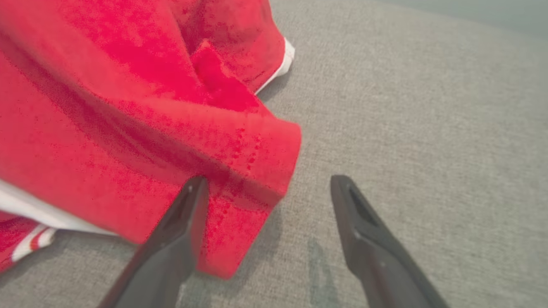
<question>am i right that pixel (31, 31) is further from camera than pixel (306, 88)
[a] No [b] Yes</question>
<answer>a</answer>
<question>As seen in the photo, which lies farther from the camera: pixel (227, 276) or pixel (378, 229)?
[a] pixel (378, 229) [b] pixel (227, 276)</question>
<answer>b</answer>
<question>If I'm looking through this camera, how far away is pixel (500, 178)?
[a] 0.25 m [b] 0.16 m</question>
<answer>b</answer>
